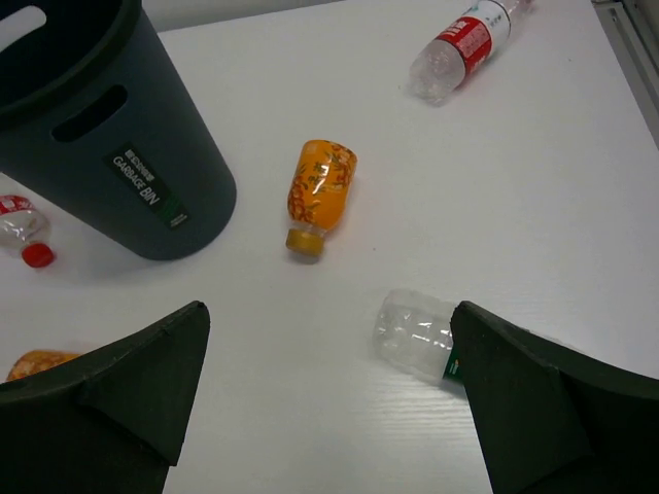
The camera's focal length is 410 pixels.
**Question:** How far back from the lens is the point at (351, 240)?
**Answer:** It's about 447 millimetres away.

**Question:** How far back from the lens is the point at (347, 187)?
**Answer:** It's about 429 millimetres away.

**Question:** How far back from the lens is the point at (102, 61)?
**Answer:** It's about 269 millimetres away.

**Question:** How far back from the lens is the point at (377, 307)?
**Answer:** It's about 409 millimetres away.

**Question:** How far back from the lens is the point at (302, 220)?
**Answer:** It's about 417 millimetres away.

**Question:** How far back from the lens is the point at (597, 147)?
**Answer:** It's about 451 millimetres away.

